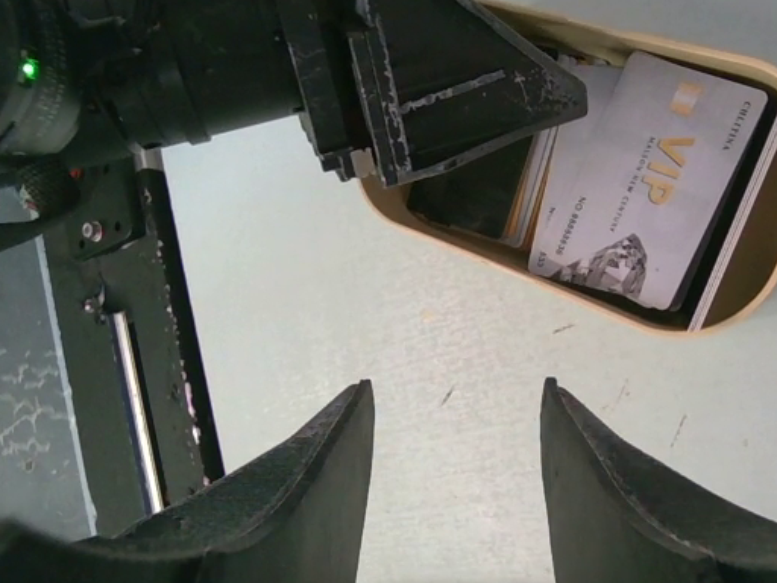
- My fingers vs the card holder @ (753, 258): how far apart, left to right, in inches? Answer in a sentence.
- Compared with the fingertips, the card holder @ (753, 258) sits off to the side by 4.2in to the right.
- How far off is the whitish VIP card @ (624, 228) from the hand's fingertips, in inches? Answer in a sentence.
- From the fingertips, the distance to the whitish VIP card @ (624, 228) comes to 5.4in.
- What distance along the pointing axis separates the jaws from the card holder @ (753, 258), in inches? Answer in a sentence.
- Looking down the gripper's axis, the fingertips are behind the card holder @ (753, 258) by 3.3in.
